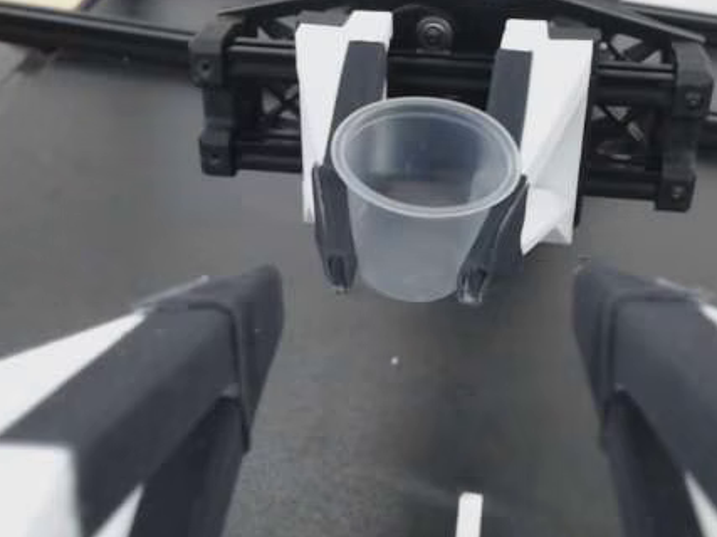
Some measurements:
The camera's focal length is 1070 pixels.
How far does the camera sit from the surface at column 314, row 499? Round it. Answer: 43 cm
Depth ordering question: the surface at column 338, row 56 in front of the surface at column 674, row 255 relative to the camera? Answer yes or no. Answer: yes
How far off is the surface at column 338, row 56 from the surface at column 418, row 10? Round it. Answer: 3 cm
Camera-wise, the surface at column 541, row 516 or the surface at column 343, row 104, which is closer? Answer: the surface at column 343, row 104
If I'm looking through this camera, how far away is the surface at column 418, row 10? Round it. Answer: 31 cm
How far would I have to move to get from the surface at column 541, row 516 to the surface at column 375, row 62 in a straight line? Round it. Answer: 23 cm
